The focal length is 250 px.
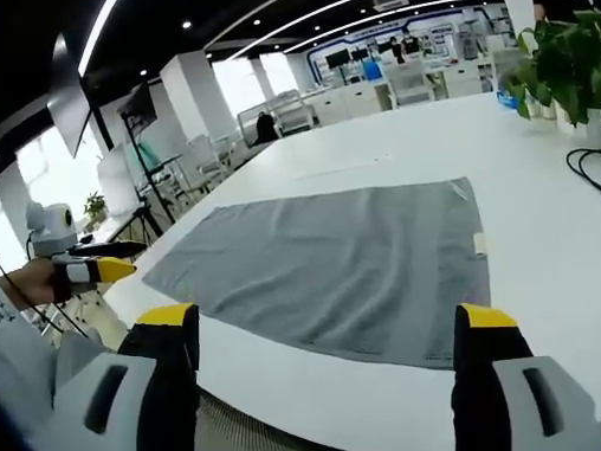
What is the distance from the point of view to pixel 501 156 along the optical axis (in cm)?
38.2

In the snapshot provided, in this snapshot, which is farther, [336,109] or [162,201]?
[336,109]

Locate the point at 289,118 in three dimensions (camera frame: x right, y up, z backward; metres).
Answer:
(-0.157, 1.347, -2.989)

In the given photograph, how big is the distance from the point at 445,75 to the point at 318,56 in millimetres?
4590

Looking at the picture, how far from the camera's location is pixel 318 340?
0.265 metres

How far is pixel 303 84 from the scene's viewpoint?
554.3 centimetres

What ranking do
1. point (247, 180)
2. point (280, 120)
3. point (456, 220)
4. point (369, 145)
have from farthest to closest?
point (280, 120), point (247, 180), point (369, 145), point (456, 220)

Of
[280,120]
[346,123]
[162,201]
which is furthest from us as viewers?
[280,120]

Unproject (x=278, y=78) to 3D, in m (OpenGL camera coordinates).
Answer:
(-0.600, 3.591, -5.426)

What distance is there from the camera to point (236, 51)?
15.886 ft

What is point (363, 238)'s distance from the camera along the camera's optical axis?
379mm

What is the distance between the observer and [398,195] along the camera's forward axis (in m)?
0.435

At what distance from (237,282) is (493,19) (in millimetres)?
7343

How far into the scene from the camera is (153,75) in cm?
388.6

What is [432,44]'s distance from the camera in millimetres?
4451

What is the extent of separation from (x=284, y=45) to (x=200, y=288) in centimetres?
672.9

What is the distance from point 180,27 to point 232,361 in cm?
462.1

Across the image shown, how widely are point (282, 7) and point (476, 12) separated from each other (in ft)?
16.304

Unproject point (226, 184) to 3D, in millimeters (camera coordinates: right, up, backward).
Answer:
(-306, 165, -996)

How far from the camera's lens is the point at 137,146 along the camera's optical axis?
1708 mm

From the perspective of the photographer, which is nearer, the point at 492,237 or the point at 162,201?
the point at 492,237

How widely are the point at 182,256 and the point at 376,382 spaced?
1.772 feet

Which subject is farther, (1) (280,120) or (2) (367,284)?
(1) (280,120)
